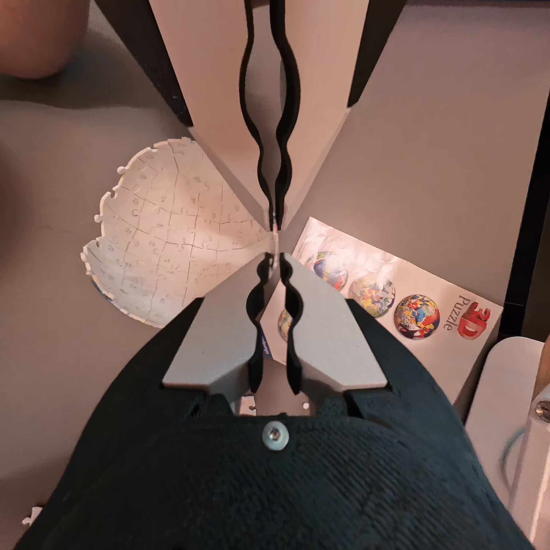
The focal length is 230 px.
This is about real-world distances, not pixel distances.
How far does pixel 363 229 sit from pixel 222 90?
190mm

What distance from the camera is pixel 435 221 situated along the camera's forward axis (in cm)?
23.0

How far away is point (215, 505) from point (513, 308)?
12.20 inches

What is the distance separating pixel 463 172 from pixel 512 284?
121mm

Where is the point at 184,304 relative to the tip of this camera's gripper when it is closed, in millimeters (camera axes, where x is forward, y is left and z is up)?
(51, 80, -40)

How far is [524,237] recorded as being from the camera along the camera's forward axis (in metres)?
0.227

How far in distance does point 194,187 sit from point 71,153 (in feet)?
0.513

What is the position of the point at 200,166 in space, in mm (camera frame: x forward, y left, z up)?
(187, 60, 88)

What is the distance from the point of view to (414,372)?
0.067 meters

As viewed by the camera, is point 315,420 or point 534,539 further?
point 534,539

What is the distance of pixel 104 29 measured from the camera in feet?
0.787

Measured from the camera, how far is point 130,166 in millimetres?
161

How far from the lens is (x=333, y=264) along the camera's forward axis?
0.235 metres

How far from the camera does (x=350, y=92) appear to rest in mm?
82

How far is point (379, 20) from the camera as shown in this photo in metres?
0.069

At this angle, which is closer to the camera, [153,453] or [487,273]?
[153,453]

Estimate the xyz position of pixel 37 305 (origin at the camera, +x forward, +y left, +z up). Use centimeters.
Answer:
(24.9, 25.7, -3.3)

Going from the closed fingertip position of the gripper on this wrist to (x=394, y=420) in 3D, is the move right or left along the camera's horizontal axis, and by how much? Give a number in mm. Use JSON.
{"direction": "right", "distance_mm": 29}

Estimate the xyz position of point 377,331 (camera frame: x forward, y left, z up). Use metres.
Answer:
(0.080, -0.036, -0.020)

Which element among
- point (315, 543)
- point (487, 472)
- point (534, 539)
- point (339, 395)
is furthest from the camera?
point (487, 472)

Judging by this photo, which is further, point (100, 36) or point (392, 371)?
point (100, 36)

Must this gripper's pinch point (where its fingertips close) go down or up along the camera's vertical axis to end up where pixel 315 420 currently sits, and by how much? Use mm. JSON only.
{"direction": "down", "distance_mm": 47}

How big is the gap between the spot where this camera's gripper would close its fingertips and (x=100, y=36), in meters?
0.309

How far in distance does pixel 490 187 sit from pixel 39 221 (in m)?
0.465

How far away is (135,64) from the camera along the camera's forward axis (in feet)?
0.786

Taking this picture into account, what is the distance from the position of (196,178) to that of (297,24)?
15.1cm

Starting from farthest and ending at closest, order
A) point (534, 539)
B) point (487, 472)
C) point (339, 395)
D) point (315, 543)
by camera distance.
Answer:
1. point (487, 472)
2. point (534, 539)
3. point (339, 395)
4. point (315, 543)
